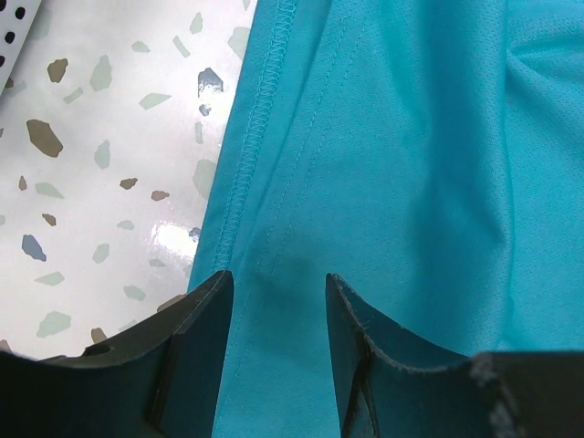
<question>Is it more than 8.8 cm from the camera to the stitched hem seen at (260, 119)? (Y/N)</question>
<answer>Y</answer>
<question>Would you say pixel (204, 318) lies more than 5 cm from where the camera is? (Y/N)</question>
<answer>Y</answer>
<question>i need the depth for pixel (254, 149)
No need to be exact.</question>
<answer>17 cm from the camera.</answer>
